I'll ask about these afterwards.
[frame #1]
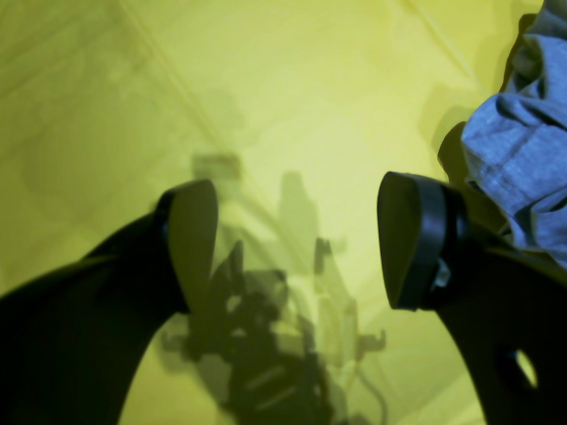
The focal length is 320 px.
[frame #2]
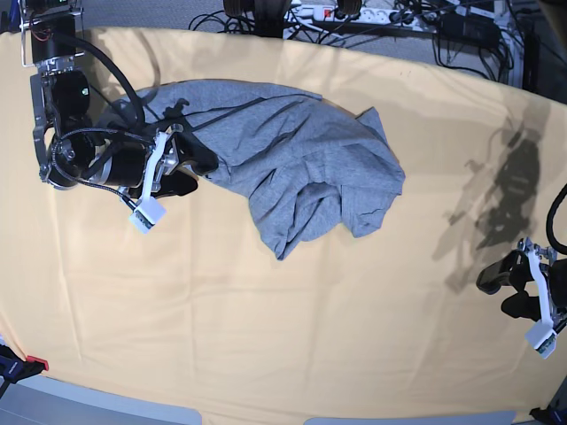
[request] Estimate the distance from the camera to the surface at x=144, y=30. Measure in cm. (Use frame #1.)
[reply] Around 32.5 cm
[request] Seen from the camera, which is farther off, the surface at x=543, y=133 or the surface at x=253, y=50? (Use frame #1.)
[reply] The surface at x=253, y=50
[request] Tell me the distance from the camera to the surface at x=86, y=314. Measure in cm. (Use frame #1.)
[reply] Around 6.4 cm
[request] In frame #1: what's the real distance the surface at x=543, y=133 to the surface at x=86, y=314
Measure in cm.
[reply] Around 28.8 cm
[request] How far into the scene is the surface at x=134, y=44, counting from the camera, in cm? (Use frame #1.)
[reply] Around 32.5 cm
